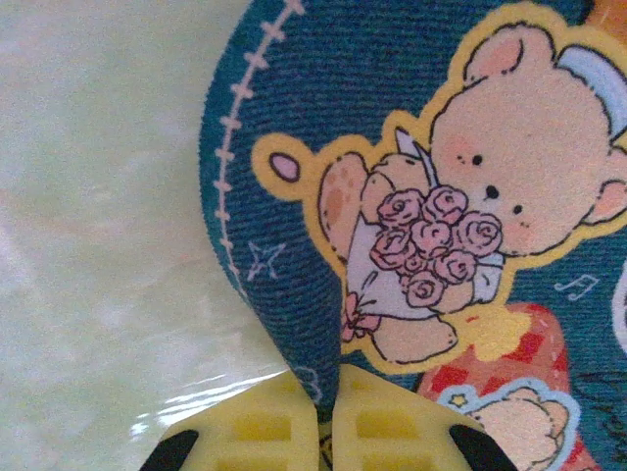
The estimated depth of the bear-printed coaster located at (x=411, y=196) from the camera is 0.083 metres.
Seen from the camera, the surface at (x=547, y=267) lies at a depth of 0.092 metres.
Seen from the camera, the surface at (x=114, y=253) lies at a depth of 0.089 metres.
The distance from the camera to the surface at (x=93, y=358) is 0.099 metres.
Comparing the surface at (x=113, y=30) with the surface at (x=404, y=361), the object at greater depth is the surface at (x=404, y=361).
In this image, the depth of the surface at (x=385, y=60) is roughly 0.074 metres.
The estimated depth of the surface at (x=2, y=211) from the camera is 0.085 metres.
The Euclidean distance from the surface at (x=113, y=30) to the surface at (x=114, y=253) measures 0.047 metres.
